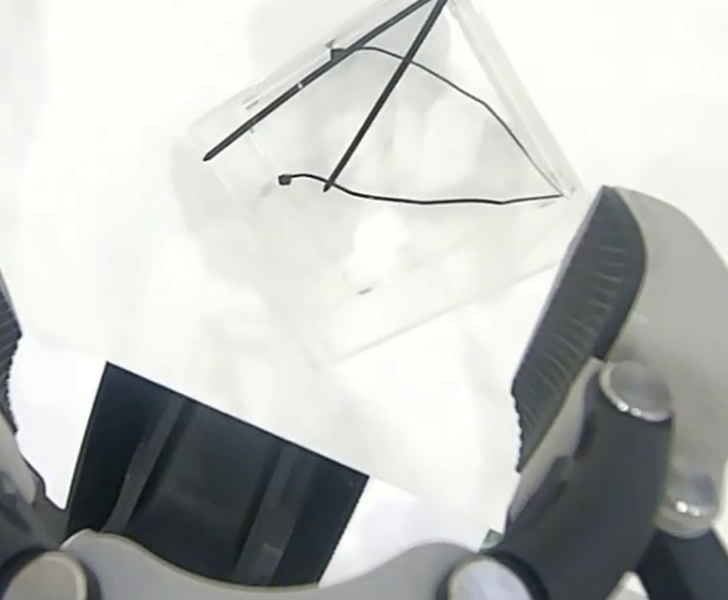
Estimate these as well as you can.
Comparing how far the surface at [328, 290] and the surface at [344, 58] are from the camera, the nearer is the surface at [344, 58].
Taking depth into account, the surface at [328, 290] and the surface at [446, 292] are 4.6 cm apart.
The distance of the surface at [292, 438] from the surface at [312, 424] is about 1.2 cm.
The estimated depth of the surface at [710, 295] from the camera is 9.5 cm.
